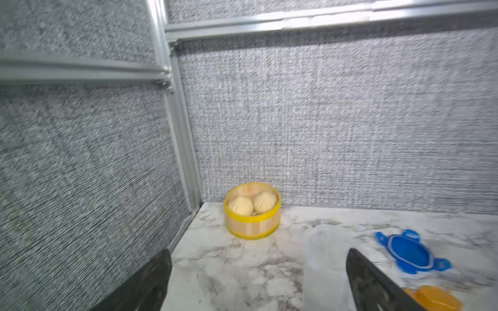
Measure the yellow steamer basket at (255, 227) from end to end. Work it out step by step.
Real size ≈ 15.1 cm
Endpoints: (252, 182), (252, 239)
Size in pixels = 239 - 182 = 57 px
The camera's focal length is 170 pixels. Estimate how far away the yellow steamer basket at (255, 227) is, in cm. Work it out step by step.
Depth = focal length × real size / size in pixels = 170 × 15.1 / 57 = 45.0 cm
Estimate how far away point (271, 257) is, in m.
0.38
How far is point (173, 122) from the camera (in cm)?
53.0
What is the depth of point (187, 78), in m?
0.50
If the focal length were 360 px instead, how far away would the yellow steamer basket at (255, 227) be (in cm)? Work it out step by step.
Depth = focal length × real size / size in pixels = 360 × 15.1 / 57 = 95.4 cm
